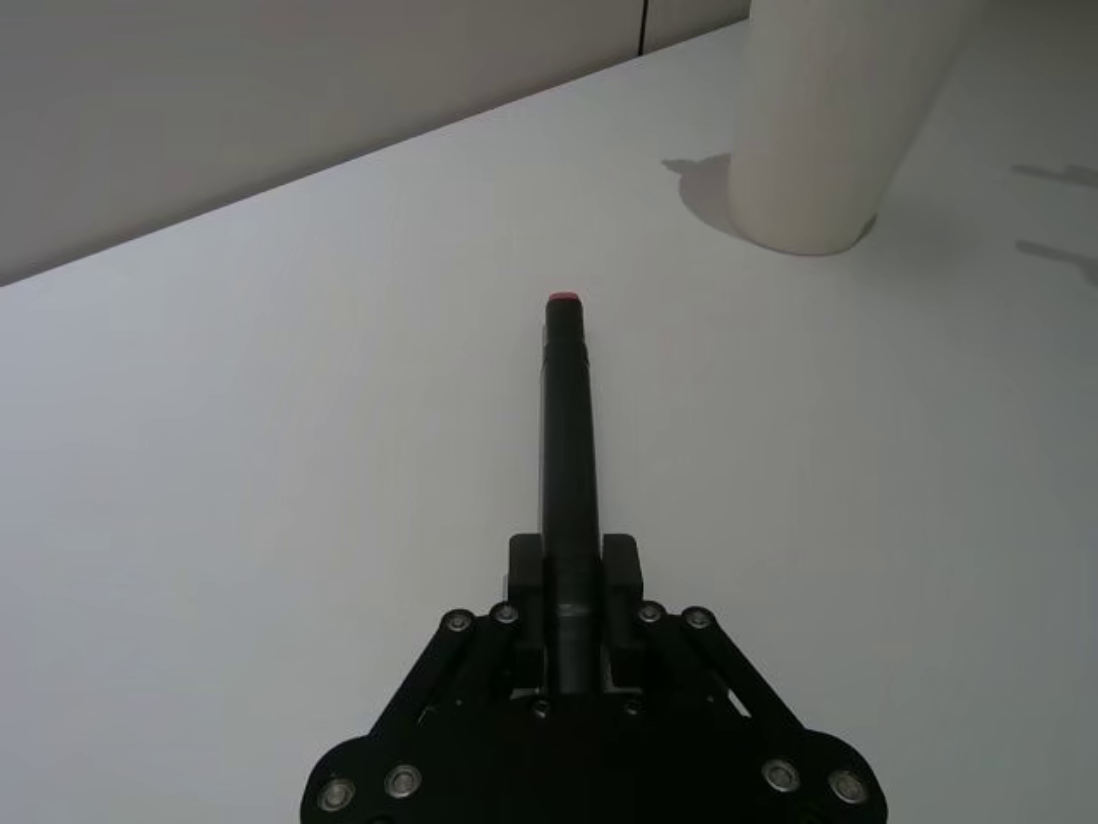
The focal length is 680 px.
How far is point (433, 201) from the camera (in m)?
0.318
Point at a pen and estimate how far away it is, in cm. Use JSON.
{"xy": [567, 445], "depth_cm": 19.2}
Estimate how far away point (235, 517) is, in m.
0.192
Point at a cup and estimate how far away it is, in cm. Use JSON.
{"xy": [832, 139], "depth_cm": 25.4}
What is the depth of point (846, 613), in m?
0.177
